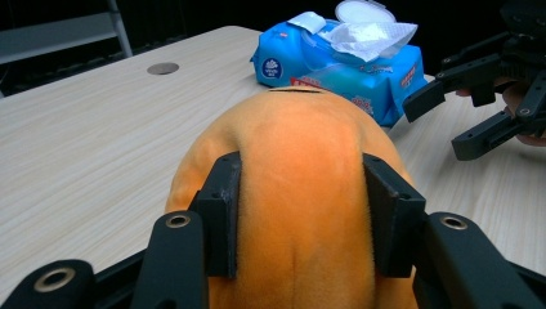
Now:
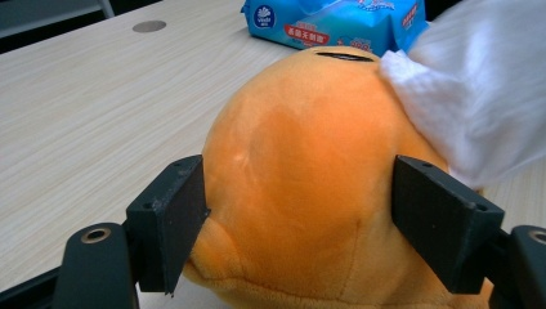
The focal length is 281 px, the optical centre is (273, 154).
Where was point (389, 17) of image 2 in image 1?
[388, 79]
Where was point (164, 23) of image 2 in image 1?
[177, 66]
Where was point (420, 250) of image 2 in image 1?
on the gripper
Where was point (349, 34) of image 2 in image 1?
[351, 91]
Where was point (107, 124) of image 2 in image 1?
[118, 170]
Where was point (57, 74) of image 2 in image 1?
[73, 114]
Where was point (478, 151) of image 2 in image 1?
hidden
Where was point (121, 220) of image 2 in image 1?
hidden
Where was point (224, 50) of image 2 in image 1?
[232, 97]
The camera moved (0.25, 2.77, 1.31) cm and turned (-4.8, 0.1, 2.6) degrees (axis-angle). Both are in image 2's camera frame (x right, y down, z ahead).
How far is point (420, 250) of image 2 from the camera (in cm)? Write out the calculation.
Same point in image 1: it moves with the camera, so can't triangulate
Depth ≈ 8.0 cm
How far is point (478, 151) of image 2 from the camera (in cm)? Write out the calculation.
Same point in image 1: hidden, so can't triangulate
Depth ≈ 10.2 cm
